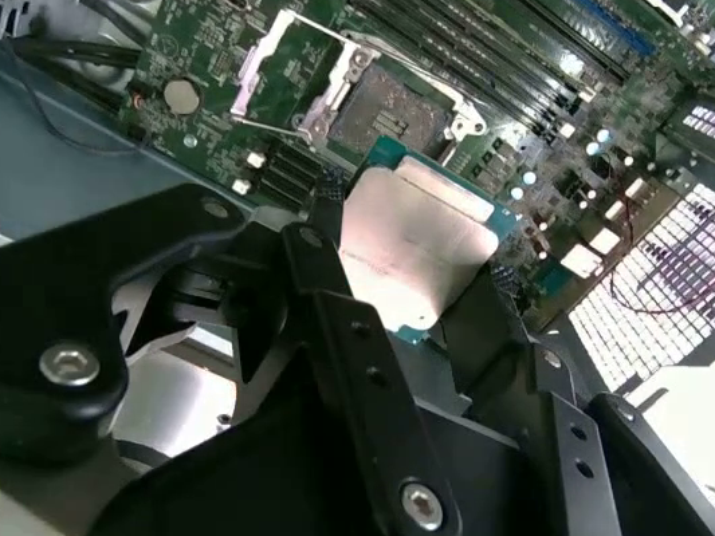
lens-to-cpu at 413,248 distance ... 6 inches
lens-to-point 239,140 distance ... 13 inches
lens-to-point 77,4 distance ... 12 inches
